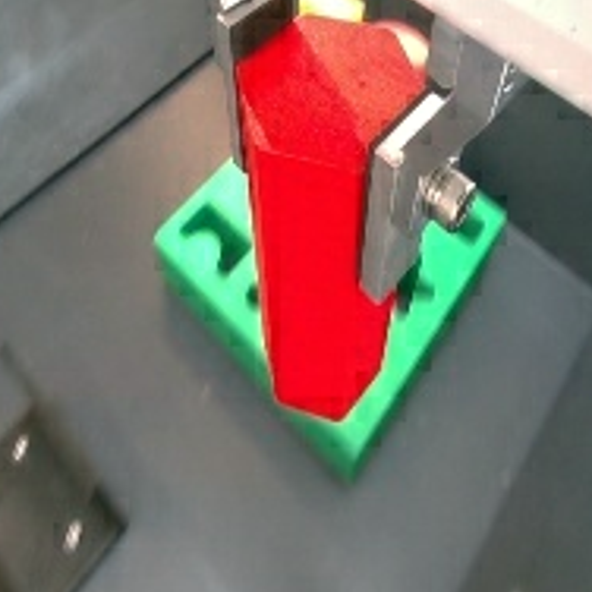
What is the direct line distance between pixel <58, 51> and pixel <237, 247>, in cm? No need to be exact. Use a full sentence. The vector from pixel <58, 51> to pixel <237, 247> has a length of 27 cm.
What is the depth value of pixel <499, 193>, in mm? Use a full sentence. From where the picture was taken, pixel <499, 193> is about 509 mm away.
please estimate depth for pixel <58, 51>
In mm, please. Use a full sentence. The distance between the lens and pixel <58, 51> is 534 mm.
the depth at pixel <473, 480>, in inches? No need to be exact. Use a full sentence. Measured from the camera, pixel <473, 480> is 16 in away.
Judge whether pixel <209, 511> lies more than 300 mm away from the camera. Yes
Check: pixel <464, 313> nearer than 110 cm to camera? Yes
